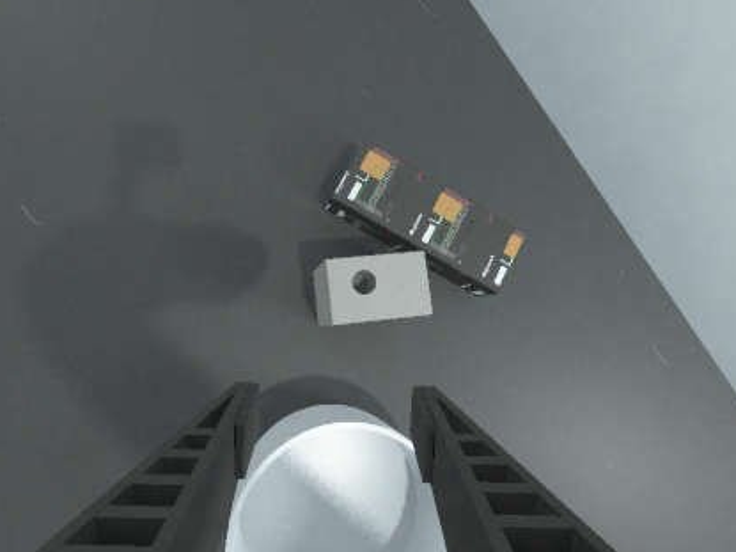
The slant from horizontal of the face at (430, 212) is 0°.
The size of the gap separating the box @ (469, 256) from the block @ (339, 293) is 1.1 centimetres.
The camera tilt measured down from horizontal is 75°.
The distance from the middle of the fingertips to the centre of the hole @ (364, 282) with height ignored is 6.5 centimetres.
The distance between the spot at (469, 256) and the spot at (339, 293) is 11.1 centimetres.
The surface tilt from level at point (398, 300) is 0°.
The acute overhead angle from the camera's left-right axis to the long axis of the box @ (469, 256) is 28°.
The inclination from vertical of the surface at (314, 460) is 90°.
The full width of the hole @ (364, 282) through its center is 1.5 centimetres.
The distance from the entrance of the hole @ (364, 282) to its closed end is 2.3 centimetres.
